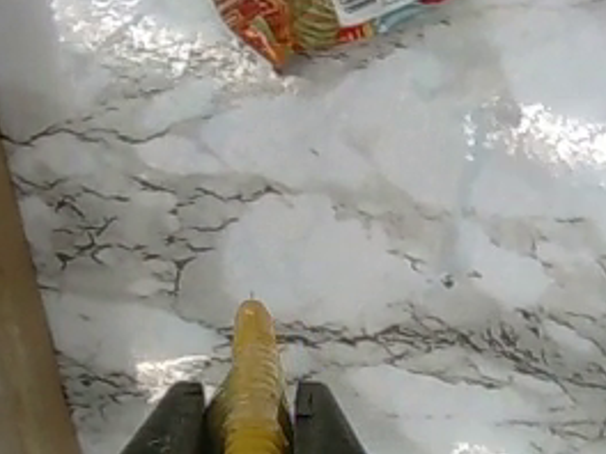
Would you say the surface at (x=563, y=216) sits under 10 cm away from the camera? No.
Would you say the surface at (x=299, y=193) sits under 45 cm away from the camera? Yes.
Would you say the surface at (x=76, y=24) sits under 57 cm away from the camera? Yes.
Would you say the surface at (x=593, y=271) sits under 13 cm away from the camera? No.
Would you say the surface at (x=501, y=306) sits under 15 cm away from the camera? No.
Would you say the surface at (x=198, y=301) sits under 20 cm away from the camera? No.
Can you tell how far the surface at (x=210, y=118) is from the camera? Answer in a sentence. The depth is 29.9 cm.
